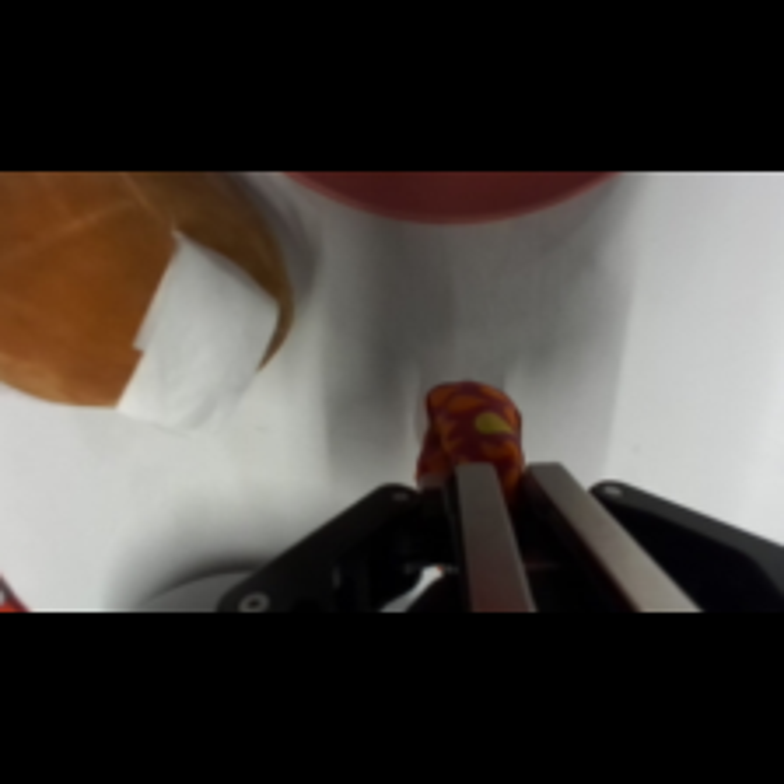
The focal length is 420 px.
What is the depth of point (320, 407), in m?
0.188
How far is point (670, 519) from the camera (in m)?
0.095
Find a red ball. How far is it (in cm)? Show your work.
Position in the image: (470, 432)
Edges: (429, 430), (519, 445)
Size in the image = √((519 - 429)² + (445 - 430)²) = 91 px
Actual size ≈ 2.9 cm
Depth = focal length · actual size / size in the image = 420 · 2.9 / 91 = 13.4 cm
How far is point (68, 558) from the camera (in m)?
0.208
